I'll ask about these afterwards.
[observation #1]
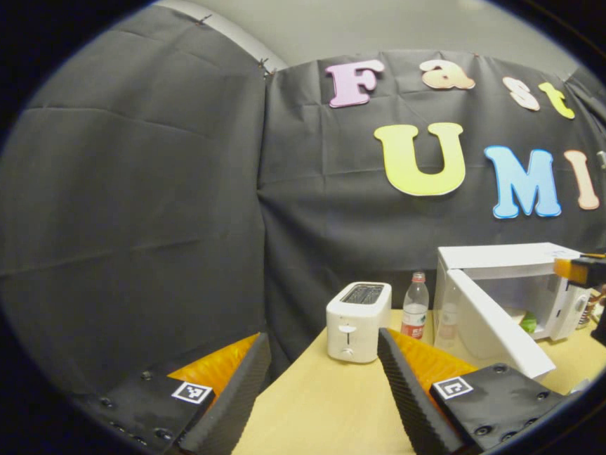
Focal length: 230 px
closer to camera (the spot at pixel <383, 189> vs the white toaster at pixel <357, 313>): The white toaster at pixel <357, 313>
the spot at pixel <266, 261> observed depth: 0.92m
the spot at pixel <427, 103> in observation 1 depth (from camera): 0.70m
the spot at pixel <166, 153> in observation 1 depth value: 0.55m
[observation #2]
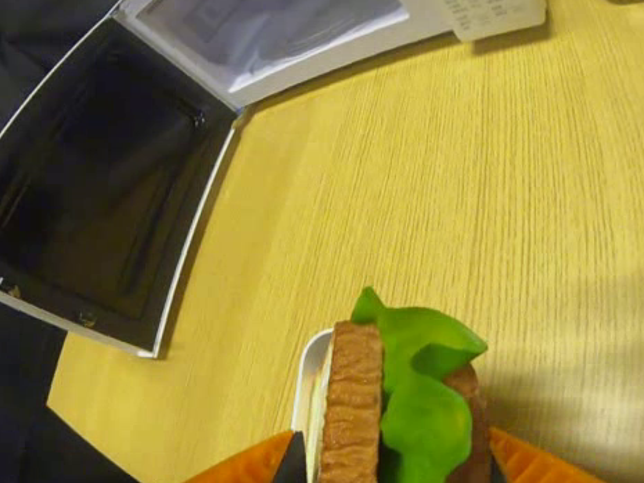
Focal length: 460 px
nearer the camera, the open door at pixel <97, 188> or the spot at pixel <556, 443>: The spot at pixel <556, 443>
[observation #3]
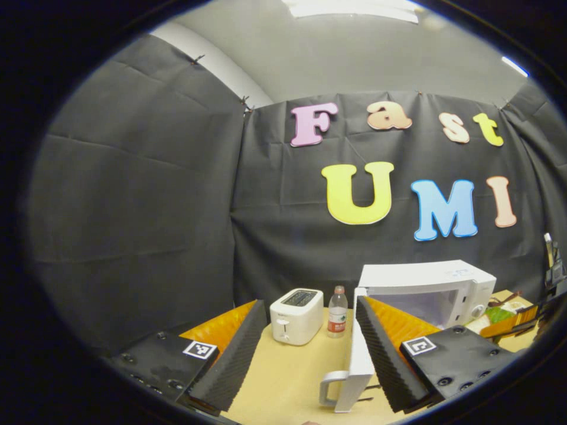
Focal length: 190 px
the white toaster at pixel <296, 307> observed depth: 0.51m
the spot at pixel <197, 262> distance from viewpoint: 0.75m
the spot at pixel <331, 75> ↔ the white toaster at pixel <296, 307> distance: 2.70m
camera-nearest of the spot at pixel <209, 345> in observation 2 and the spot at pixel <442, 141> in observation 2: The spot at pixel <442, 141> in observation 2
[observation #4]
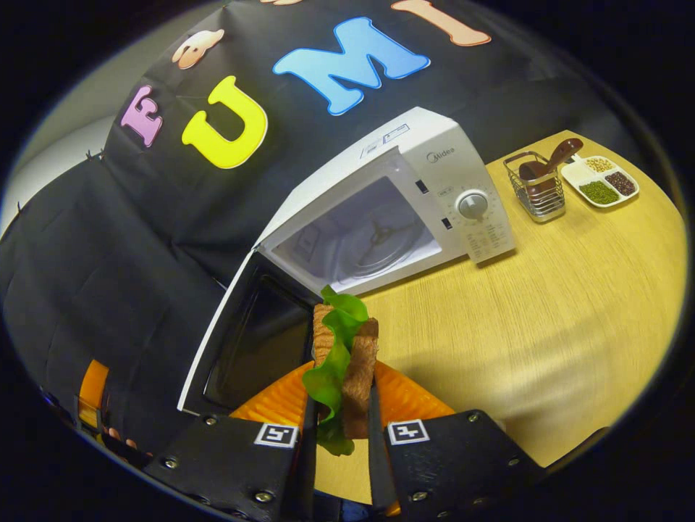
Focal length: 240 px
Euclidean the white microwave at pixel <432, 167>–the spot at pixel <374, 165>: 0.07m
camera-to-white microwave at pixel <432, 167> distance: 0.24m
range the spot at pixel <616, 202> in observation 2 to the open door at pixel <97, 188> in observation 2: 0.41m
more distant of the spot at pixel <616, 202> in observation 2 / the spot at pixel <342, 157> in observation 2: The spot at pixel <342, 157> in observation 2
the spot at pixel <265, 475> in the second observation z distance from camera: 0.11m
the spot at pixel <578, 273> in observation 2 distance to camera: 0.20m
